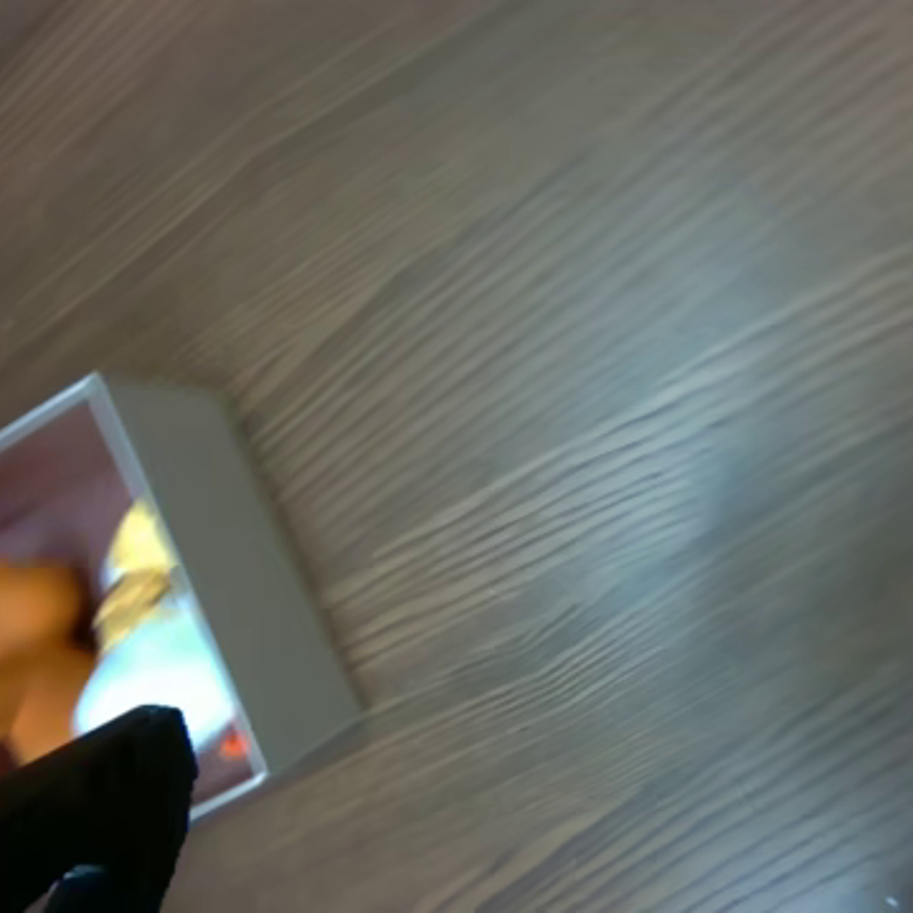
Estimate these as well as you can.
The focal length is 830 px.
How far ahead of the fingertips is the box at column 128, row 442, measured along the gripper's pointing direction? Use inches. 10.0in
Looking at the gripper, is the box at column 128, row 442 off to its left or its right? left
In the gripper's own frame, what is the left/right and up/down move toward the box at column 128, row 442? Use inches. left by 7.6in; down by 2.9in
